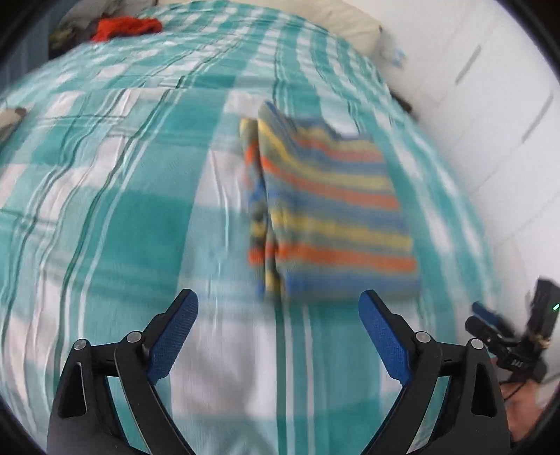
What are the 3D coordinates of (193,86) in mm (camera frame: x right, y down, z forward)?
(-141, -241, 278)

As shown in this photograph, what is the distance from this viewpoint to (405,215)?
280 mm

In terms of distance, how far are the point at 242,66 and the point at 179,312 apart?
1.795 ft

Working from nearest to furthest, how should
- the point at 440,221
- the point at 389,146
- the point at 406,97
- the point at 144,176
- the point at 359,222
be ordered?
the point at 144,176 → the point at 359,222 → the point at 440,221 → the point at 389,146 → the point at 406,97

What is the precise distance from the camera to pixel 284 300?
0.525 feet

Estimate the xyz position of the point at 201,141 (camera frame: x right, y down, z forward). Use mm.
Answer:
(-87, -103, 220)

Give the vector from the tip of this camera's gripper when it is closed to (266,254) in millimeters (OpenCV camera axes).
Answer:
(-9, -16, 40)

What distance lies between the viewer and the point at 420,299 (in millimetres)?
207

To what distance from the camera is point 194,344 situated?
0.122m

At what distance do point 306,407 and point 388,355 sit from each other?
95 mm

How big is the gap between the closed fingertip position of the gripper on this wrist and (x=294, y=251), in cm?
3.6

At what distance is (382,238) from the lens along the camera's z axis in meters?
0.211

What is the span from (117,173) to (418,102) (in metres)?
2.201

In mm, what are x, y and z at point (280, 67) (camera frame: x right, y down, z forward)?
(10, -484, 503)

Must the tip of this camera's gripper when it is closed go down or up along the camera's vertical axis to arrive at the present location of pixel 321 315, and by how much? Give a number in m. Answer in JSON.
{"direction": "down", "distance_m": 0.033}

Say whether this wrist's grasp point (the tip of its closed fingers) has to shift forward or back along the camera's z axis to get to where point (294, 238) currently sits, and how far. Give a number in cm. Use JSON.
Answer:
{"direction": "forward", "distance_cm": 3.2}

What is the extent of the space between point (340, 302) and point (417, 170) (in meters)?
0.385

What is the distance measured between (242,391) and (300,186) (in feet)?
0.585

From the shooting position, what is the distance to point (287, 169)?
0.667 feet

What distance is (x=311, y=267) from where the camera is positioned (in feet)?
0.524

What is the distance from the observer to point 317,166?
0.759ft

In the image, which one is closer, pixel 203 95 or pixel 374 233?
pixel 374 233

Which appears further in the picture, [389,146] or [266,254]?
[389,146]

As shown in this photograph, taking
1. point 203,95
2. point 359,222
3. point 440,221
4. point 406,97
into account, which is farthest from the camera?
point 406,97

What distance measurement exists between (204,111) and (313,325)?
0.288 meters

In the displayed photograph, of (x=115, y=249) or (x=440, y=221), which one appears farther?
(x=440, y=221)

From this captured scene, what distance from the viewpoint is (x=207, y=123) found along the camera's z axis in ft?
0.788
